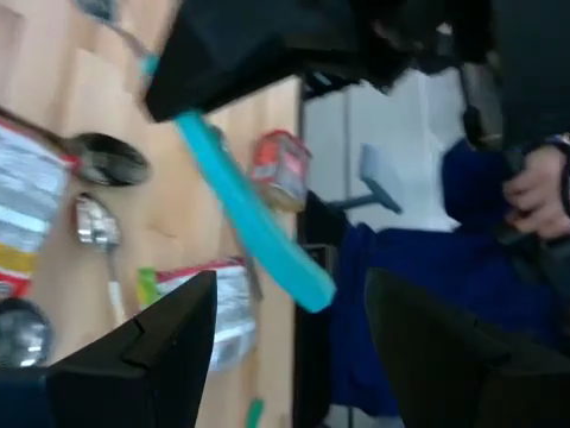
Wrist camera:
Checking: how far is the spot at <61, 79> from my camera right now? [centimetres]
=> 30.0 cm
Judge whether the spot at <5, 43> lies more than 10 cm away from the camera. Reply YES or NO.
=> YES
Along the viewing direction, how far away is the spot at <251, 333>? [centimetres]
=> 36.8 cm
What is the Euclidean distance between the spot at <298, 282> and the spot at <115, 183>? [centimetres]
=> 23.0 cm
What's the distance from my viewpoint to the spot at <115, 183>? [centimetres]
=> 30.5 cm
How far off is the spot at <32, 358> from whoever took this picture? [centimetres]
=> 24.4 cm
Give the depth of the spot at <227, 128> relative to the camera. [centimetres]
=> 45.3 cm
